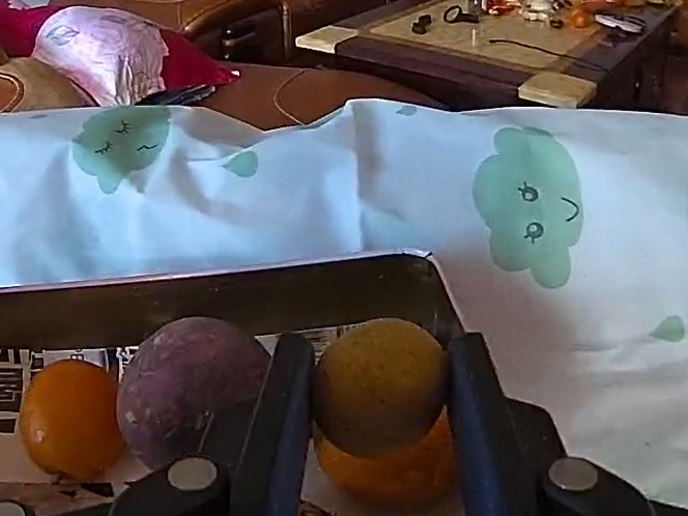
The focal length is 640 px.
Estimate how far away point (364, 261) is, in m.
0.217
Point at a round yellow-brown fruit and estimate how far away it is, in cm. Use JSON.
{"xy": [380, 379], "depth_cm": 10.8}
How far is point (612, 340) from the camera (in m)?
0.230
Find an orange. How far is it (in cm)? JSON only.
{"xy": [69, 426], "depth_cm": 16.9}
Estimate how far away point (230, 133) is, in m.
0.275
